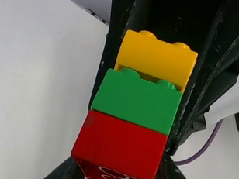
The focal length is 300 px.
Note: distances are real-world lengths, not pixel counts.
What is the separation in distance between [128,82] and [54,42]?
0.434 meters

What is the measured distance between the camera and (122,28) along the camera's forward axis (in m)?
0.141

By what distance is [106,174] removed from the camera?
0.119m

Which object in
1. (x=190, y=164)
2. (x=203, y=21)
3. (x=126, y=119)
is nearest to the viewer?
(x=126, y=119)

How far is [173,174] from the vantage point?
11.1cm

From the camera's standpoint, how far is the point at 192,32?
0.180m

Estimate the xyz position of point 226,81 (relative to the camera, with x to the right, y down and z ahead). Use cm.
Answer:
(6.1, -0.5, 17.4)

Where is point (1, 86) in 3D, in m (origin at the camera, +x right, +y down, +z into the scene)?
(-0.160, -0.003, 0.419)

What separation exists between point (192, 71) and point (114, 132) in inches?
1.81

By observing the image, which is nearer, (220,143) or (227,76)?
(227,76)

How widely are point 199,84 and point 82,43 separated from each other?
1.532ft

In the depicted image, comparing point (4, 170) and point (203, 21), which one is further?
point (4, 170)

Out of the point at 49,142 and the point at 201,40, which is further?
the point at 49,142

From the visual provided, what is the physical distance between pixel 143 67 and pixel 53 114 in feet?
1.147

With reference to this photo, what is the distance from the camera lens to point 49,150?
416mm

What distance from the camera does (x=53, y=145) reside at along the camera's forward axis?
42.4 centimetres

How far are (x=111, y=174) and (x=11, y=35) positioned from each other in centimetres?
41.2

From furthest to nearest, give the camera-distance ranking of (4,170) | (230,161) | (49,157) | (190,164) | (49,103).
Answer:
(230,161)
(190,164)
(49,103)
(49,157)
(4,170)

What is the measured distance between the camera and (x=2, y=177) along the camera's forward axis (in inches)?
13.94

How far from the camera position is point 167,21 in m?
0.181

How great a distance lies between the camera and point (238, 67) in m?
0.176

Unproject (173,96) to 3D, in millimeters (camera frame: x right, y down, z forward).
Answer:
(20, 3, 115)

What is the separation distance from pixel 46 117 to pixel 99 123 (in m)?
0.345
